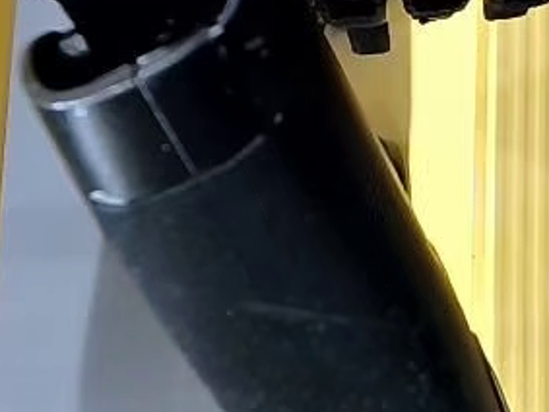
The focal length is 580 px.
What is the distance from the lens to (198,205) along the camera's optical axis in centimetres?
6.9

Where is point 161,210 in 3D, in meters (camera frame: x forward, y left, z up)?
(0.070, 0.013, 0.000)

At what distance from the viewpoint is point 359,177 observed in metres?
0.071

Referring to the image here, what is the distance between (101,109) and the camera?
2.59 inches

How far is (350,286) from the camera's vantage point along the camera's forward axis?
0.073 meters

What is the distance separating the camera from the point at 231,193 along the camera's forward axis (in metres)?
0.068

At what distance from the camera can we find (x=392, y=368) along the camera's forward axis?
7.7cm

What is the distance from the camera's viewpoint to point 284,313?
7.5 centimetres

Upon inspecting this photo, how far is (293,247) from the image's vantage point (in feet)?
0.231

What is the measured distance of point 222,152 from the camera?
0.067 meters

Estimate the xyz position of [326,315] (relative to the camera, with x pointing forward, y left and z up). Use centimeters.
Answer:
(7.4, -0.7, -1.3)

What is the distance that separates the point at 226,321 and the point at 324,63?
0.112 feet

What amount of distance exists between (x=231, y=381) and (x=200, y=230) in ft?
0.073

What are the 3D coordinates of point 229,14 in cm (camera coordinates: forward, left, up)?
(6.1, 0.5, 2.0)
